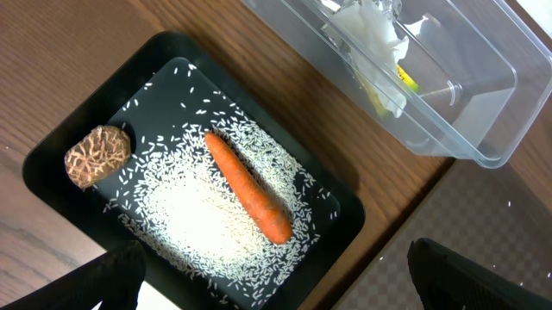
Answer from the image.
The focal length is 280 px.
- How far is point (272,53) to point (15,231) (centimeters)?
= 30.8
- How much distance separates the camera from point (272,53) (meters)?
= 0.312
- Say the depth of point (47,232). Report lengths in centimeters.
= 26.6
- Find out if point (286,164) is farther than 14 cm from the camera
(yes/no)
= Yes.
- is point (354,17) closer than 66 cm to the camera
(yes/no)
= Yes.
